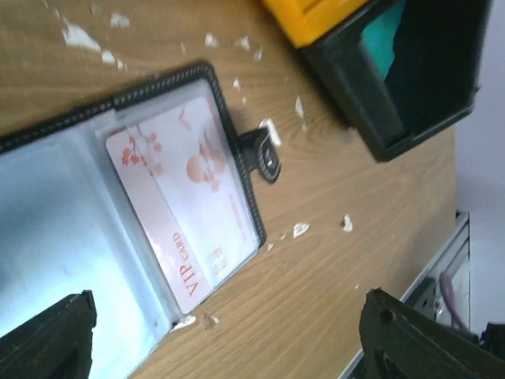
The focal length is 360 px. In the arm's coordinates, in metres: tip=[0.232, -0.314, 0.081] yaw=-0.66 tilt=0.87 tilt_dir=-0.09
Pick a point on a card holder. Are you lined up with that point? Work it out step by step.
Card holder: at (119, 197)
Spot straight below the gripper: (120, 276)
Gap right in the picture ≈ 0.000 m
Gap up in the picture ≈ 0.030 m
Picture right, in the arm's axes = (cos(yaw), sin(yaw)) = (cos(-0.66), sin(-0.66)) = (0.790, -0.613)
Picture up, in the arm's axes = (-sin(yaw), cos(yaw)) = (0.613, 0.790)
Move = gap right · picture right + gap up · picture up = 0.000 · (0.790, -0.613) + 0.030 · (0.613, 0.790) = (0.018, 0.024) m
New position = tip + move = (0.232, -0.314) + (0.018, 0.024) = (0.250, -0.290) m
Distance to move = √(0.018² + 0.024²) = 0.030 m
Lined up (within 0.02 m)? 0.030 ≥ 0.02, so no
